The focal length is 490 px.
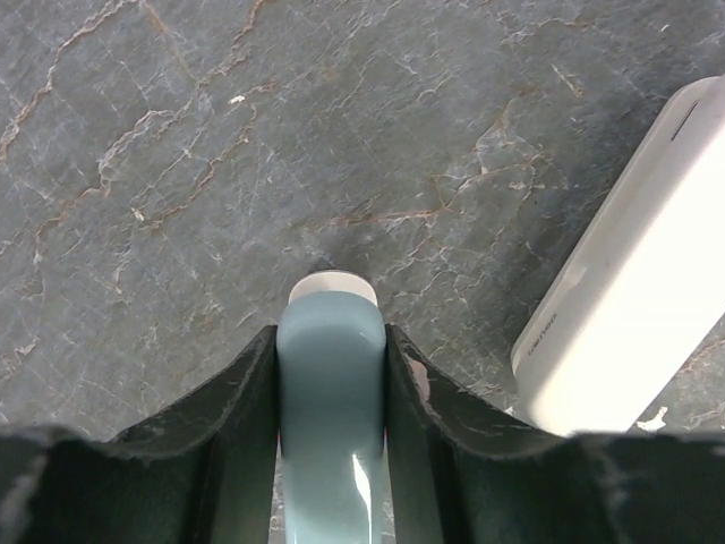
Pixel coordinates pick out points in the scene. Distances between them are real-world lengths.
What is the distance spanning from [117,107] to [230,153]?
4.8 centimetres

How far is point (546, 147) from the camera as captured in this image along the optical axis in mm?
155

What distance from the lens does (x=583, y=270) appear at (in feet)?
0.431

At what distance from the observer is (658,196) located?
0.389ft

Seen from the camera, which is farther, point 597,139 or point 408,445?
point 597,139

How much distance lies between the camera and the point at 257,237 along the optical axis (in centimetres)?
17.8

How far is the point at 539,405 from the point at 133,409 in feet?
0.539

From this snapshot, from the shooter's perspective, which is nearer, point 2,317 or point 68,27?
point 68,27

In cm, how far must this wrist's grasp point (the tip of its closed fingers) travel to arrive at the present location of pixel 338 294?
1.8

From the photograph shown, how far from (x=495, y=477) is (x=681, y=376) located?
0.147 metres

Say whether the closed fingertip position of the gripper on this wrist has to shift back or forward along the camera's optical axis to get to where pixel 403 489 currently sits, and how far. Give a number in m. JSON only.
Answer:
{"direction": "back", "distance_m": 0.044}

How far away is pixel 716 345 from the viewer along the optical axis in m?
0.159

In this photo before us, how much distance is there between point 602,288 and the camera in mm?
125

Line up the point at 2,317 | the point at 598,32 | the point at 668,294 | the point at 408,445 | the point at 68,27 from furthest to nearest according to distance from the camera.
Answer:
the point at 2,317
the point at 68,27
the point at 598,32
the point at 668,294
the point at 408,445

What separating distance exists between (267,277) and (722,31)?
0.157 metres

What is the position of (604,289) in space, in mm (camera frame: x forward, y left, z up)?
(125, -60, -4)

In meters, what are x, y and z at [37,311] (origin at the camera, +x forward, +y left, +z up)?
(0.204, 0.141, -0.017)

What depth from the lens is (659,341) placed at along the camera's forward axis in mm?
125

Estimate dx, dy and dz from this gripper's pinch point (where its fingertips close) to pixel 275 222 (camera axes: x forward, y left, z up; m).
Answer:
(0.027, 0.022, 0.037)

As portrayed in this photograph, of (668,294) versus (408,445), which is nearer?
(408,445)

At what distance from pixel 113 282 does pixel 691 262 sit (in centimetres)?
19.4

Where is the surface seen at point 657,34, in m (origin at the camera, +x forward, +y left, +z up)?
(0.144, -0.084, 0.068)

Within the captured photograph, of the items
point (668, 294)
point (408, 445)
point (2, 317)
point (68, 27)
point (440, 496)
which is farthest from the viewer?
point (2, 317)

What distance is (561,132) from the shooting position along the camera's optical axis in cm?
15.3

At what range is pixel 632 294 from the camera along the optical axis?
121mm

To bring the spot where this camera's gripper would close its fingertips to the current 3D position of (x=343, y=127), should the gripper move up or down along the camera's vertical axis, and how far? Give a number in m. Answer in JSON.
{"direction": "up", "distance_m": 0.068}
